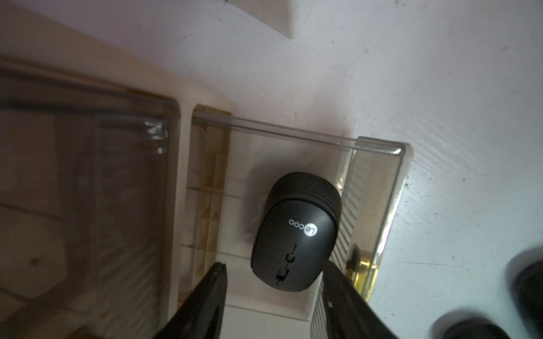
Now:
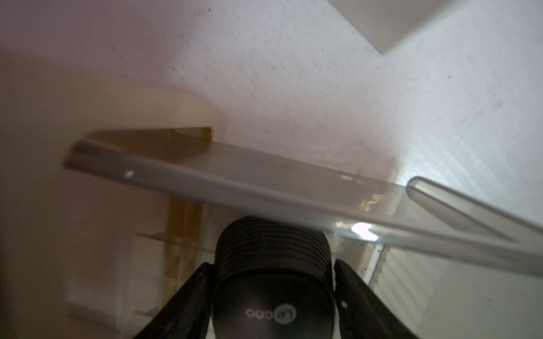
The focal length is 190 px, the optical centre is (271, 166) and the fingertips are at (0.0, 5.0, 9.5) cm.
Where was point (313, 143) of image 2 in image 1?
[263, 103]
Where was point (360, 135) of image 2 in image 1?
[290, 91]
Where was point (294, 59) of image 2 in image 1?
[240, 54]
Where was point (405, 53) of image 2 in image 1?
[303, 34]
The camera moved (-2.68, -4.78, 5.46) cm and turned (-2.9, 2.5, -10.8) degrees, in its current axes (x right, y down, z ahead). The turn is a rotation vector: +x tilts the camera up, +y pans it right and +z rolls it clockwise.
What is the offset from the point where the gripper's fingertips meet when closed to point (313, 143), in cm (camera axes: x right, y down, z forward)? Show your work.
Same point in image 1: (263, 103)
Lens distortion: small, but non-square pixels can throw off triangulation
Depth by eye ≈ 10.6 cm
Right of the camera = (x - centre x) * depth / focal length = (313 - 271) * 10.6 / 190 = 2.3 cm
Down from the camera = (y - centre y) * depth / focal length = (143 - 166) * 10.6 / 190 = -1.3 cm
Offset = (right, down, depth) - fingertips = (2.3, -1.3, 10.6) - (0.0, 5.0, 9.5) = (2.3, -6.3, 1.1) cm
Would closing now pinch that exact spot? no
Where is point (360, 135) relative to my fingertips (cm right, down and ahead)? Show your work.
Same point in image 1: (290, 91)
Lens distortion: small
Corrected for the turn = (290, 91) rotated by (2.9, -2.5, 10.8) degrees = (297, 84)
Shift in x = 297 - 360 = -63 px
Pixels from centre = 297 - 271 = 26 px
Depth = (focal length * move right - pixels from centre * move ahead) / shift = (190 * (-2.68) - 26 * 5.46) / (-63) = (-509.2 - 141.96) / (-63) = -651.16 / (-63) = 10.3 cm
Right of the camera = (x - centre x) * depth / focal length = (360 - 271) * 10.3 / 190 = 4.8 cm
Down from the camera = (y - centre y) * depth / focal length = (135 - 166) * 10.3 / 190 = -1.7 cm
Offset = (right, down, depth) - fingertips = (4.8, -1.7, 10.3) - (0.0, 5.0, 9.5) = (4.8, -6.7, 0.8) cm
Would closing now pinch that exact spot? no
